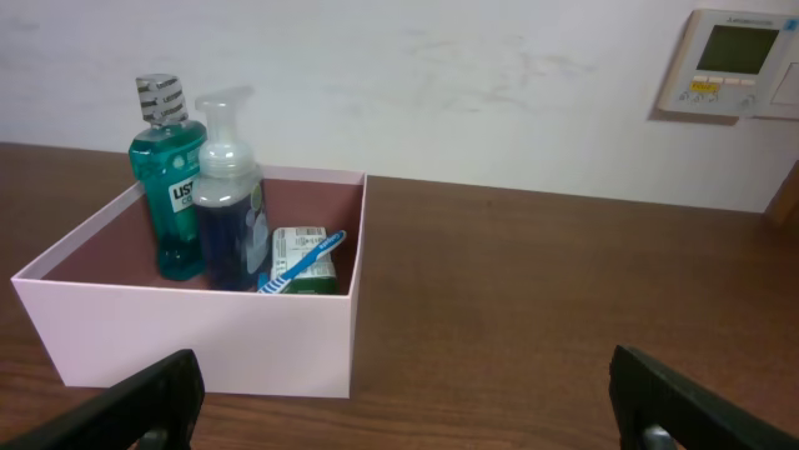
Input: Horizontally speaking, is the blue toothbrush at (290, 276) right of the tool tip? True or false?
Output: False
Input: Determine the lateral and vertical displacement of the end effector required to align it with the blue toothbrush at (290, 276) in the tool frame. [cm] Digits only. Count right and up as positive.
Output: -9.2, -11.5
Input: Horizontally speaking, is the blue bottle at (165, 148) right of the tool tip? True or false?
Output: False
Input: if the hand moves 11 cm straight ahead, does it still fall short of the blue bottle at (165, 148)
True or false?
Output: True
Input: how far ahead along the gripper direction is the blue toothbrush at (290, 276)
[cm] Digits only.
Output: 22.6
